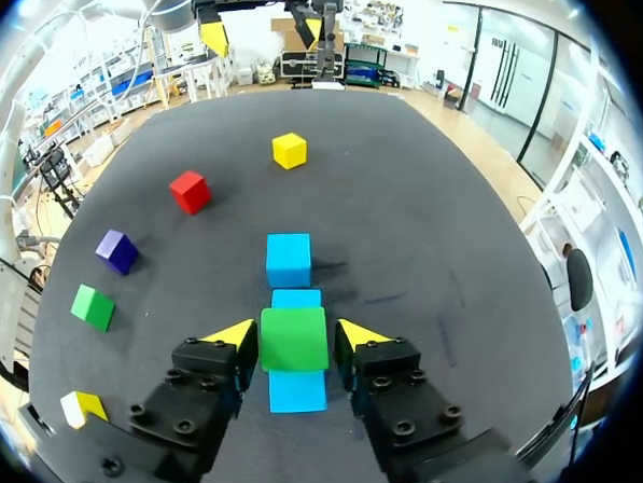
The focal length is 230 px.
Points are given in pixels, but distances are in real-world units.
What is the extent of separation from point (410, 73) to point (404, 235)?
16.009ft

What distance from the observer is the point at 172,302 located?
0.152m

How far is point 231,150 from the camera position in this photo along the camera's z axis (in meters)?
0.284

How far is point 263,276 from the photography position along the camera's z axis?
17.5 centimetres

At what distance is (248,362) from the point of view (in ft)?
0.271

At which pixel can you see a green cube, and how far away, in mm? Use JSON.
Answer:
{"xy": [294, 348], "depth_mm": 87}

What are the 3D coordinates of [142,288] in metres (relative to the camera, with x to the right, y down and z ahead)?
(-0.158, 0.043, 0.154)

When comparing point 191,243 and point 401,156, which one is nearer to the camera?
point 191,243

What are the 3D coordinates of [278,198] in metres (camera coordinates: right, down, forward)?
(-0.044, -0.044, 0.229)

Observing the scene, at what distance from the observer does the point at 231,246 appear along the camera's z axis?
0.189m

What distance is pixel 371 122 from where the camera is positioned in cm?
36.7

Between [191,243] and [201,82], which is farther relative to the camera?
[201,82]

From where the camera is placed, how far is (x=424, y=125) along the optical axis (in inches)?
15.61

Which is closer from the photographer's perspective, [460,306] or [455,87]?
[460,306]

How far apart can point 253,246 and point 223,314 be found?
65 mm

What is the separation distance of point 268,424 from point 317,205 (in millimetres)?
196

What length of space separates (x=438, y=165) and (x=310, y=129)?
0.206 m

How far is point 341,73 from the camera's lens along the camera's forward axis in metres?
2.938
